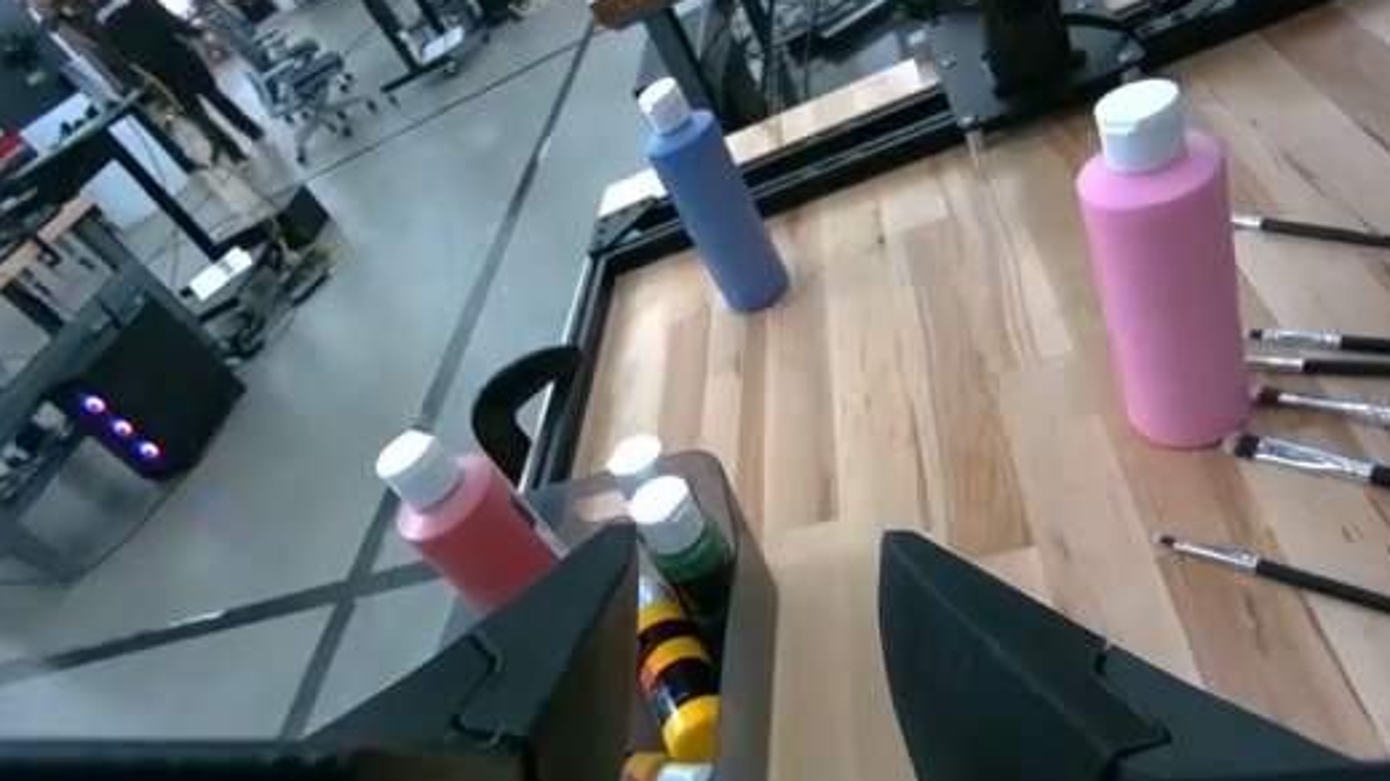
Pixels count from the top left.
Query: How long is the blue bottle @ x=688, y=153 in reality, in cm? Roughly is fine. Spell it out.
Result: Seventeen centimetres.
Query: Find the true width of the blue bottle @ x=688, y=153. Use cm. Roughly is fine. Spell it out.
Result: Five centimetres.
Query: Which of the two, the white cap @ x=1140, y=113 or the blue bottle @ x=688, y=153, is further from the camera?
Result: The blue bottle.
